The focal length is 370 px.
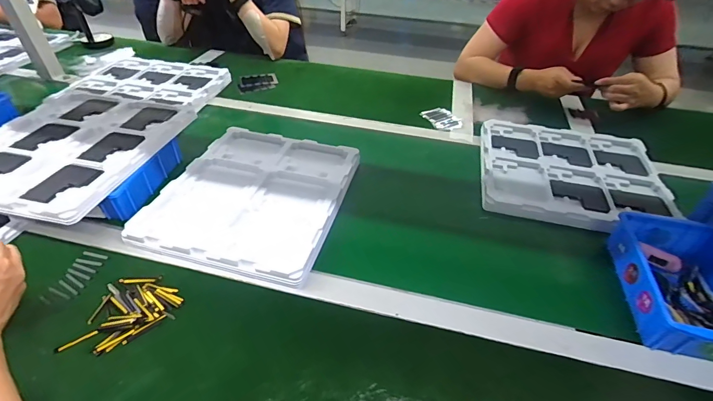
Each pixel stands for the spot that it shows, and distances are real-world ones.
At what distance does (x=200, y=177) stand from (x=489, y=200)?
0.513 m

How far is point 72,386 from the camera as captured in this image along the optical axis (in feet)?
1.285

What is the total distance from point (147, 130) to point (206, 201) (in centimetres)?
18.4

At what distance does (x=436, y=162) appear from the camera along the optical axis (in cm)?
79.6

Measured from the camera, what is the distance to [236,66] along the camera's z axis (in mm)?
1109

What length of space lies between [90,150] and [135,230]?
7.29 inches

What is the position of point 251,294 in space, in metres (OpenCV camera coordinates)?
(-0.142, 0.128, 0.497)

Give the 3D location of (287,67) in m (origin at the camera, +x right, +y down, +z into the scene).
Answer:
(-0.198, -0.380, 1.050)

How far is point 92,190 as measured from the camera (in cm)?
52.7

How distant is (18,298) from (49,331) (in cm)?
6.3

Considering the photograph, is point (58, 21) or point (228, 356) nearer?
point (228, 356)

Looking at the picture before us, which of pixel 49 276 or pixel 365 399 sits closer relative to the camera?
pixel 365 399

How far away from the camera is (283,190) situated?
0.628 meters

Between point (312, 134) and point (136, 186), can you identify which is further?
point (312, 134)

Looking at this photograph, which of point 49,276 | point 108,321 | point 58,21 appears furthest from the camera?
point 58,21

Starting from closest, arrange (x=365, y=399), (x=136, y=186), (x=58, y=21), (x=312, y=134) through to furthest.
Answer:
(x=365, y=399) → (x=136, y=186) → (x=312, y=134) → (x=58, y=21)

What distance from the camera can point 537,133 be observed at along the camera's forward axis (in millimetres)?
874

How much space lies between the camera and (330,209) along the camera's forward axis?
59.1 centimetres

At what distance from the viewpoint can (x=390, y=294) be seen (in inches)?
19.71

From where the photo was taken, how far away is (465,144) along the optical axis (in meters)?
0.839

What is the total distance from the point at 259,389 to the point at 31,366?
0.251 m

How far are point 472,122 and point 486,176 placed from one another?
257 millimetres

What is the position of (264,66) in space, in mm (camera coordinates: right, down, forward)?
(-271, -393, 1077)
